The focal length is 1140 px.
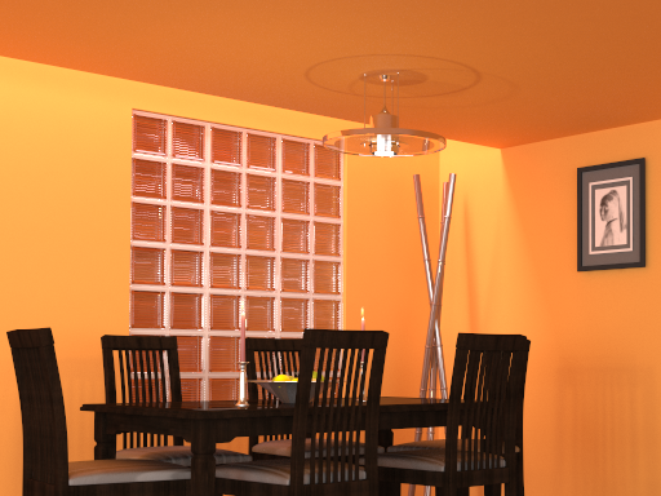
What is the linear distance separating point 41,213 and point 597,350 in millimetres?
2322

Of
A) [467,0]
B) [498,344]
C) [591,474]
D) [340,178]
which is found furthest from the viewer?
[340,178]

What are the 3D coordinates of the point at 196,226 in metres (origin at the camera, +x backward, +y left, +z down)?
(-4.86, 0.55, -0.09)

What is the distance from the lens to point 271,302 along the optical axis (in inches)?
199

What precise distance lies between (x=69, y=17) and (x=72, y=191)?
115 centimetres

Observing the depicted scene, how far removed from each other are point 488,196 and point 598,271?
2.53 ft

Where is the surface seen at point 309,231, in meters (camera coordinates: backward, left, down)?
(-5.21, 0.09, -0.07)

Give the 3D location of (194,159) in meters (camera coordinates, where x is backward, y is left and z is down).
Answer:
(-4.87, 0.56, -0.36)

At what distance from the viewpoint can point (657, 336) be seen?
180 inches

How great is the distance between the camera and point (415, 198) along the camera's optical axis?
5601 millimetres

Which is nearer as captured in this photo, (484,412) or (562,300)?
(484,412)

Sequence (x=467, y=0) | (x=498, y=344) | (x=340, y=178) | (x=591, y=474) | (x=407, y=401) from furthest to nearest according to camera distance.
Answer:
(x=340, y=178) → (x=591, y=474) → (x=407, y=401) → (x=498, y=344) → (x=467, y=0)

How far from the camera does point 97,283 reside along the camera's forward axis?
4.56 m

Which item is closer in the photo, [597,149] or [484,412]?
[484,412]

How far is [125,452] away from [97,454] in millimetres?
212

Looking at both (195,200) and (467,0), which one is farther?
(195,200)

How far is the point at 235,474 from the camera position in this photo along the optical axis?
3.27m

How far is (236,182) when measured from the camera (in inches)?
197

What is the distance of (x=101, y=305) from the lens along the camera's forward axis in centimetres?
456

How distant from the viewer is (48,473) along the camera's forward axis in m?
3.21

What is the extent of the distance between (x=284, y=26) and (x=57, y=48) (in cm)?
81

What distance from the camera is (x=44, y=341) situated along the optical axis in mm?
3146

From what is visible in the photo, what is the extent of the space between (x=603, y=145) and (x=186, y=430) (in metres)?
2.47
